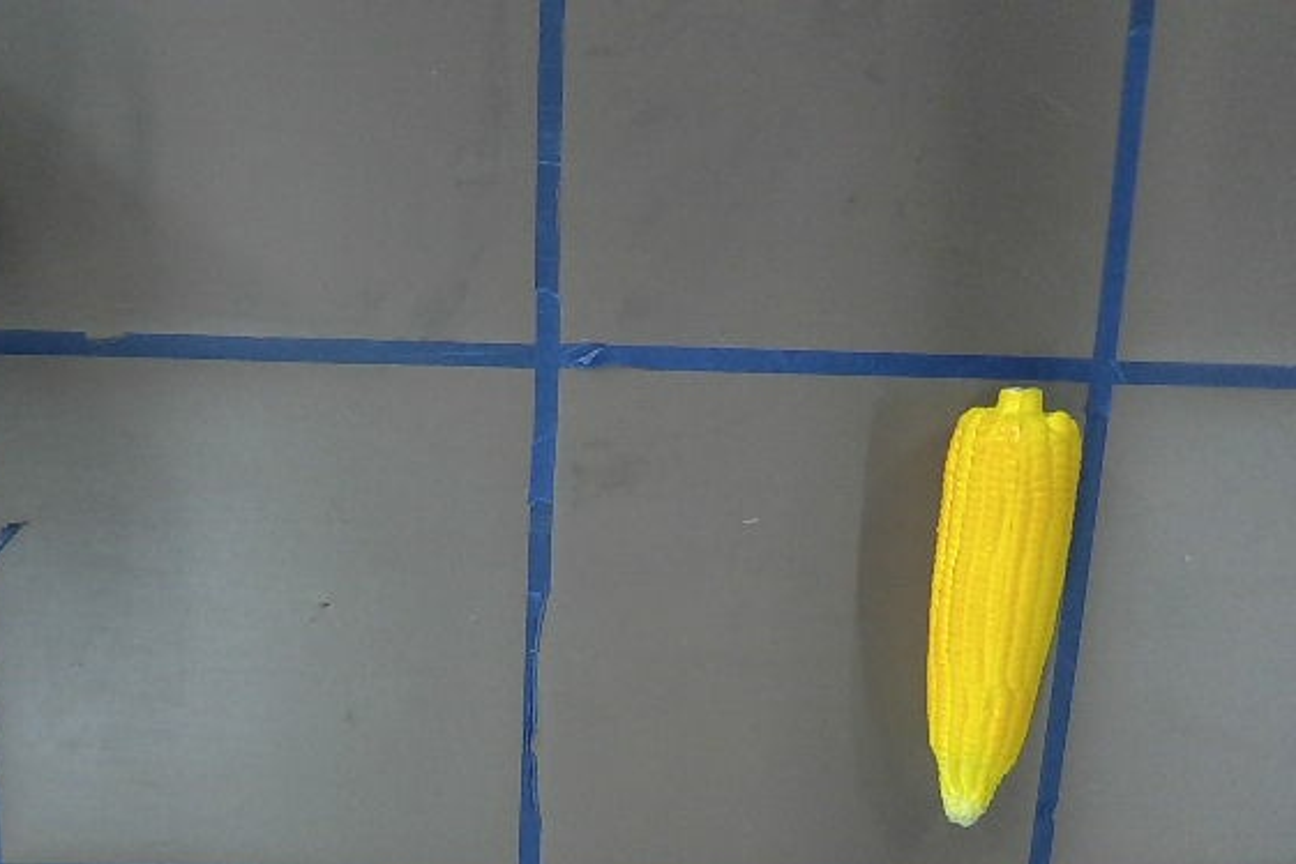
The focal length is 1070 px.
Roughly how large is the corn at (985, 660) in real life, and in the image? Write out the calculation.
Real size ≈ 18.8 cm
Opposite edges: (963, 823), (1023, 387)
Size in pixels = √((1023 - 963)² + (823 - 387)²) = 440 px
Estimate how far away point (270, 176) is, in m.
0.429
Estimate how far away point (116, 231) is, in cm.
43.2
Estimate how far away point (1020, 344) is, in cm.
45.2
